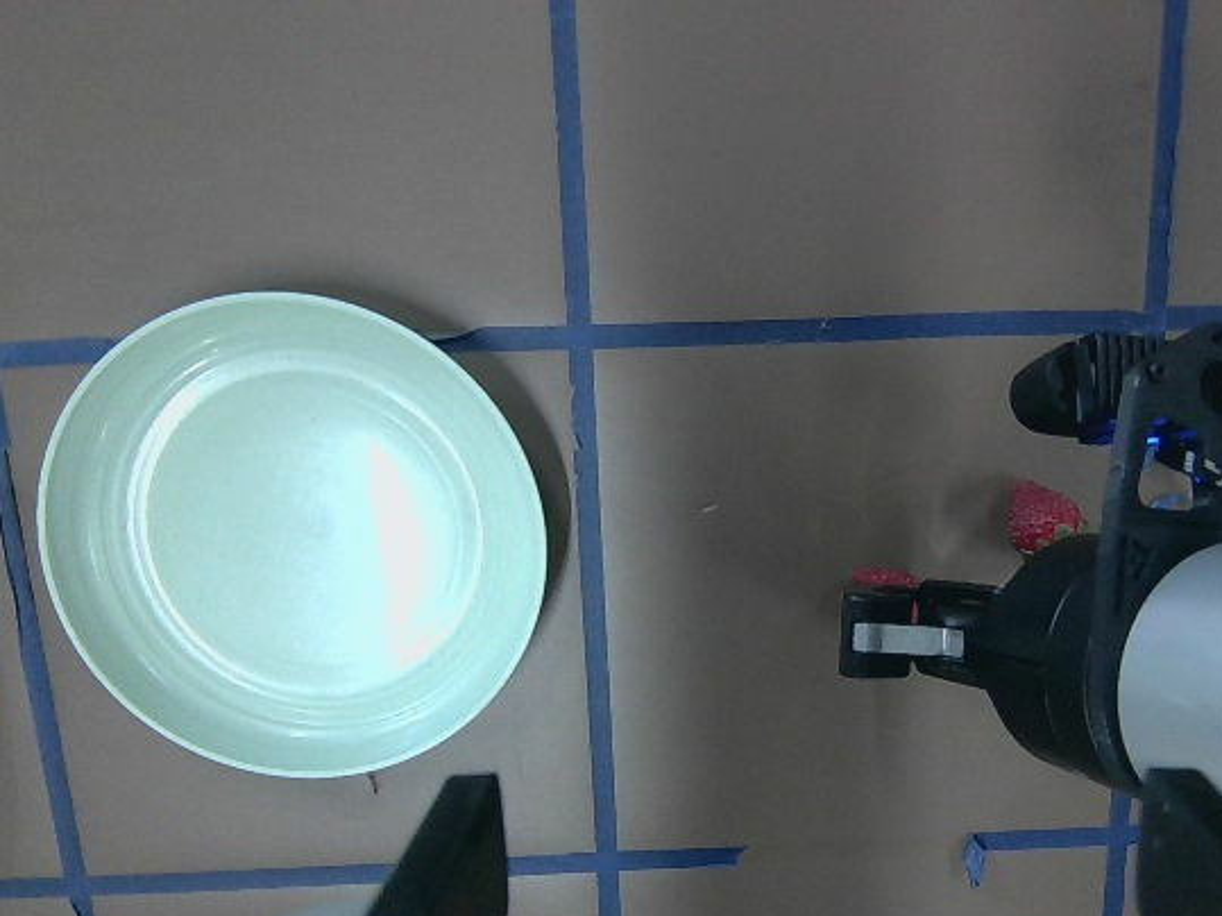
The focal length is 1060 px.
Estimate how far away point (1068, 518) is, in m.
0.430
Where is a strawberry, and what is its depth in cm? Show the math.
Location: (1046, 515)
Edges: (1006, 526), (1066, 499)
Size in pixels = sqrt((1066 - 1006)**2 + (526 - 499)**2) = 66 px
Physical size ~ 2.6 cm
Depth = focal length * physical size / size in pixels = 1060 * 2.6 / 66 = 41.8 cm
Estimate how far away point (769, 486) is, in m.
0.449
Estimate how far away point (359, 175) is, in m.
0.411
